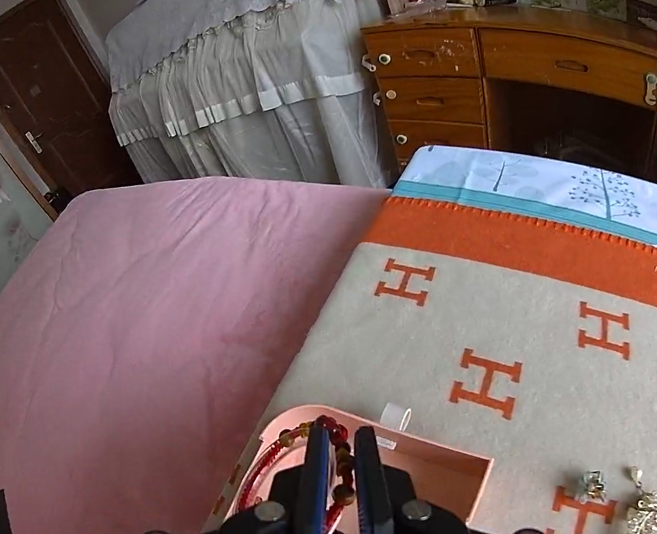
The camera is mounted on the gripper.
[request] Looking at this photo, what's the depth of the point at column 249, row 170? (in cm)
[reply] roughly 146.9 cm
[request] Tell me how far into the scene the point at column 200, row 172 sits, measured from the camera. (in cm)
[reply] roughly 161.9 cm
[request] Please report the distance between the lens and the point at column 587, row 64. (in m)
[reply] roughly 0.672 m
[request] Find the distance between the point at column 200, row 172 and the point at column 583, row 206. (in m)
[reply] roughly 1.593 m
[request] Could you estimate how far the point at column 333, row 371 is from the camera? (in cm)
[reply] roughly 27.8 cm
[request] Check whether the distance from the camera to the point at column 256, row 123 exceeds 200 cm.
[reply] no
